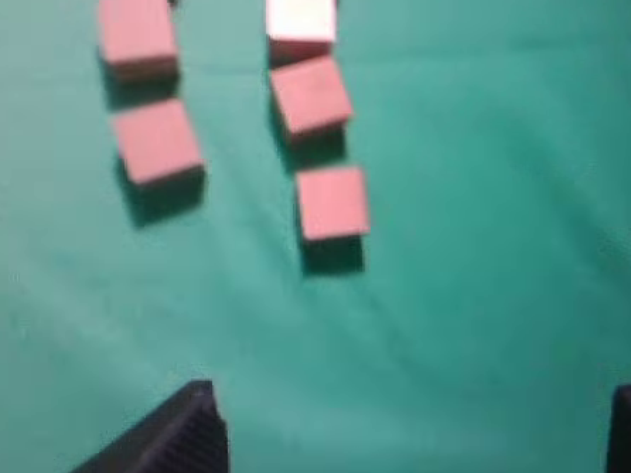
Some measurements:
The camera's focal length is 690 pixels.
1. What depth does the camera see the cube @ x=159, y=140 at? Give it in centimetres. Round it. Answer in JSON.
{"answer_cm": 30}
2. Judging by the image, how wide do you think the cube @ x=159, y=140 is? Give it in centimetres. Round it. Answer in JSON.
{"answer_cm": 3}
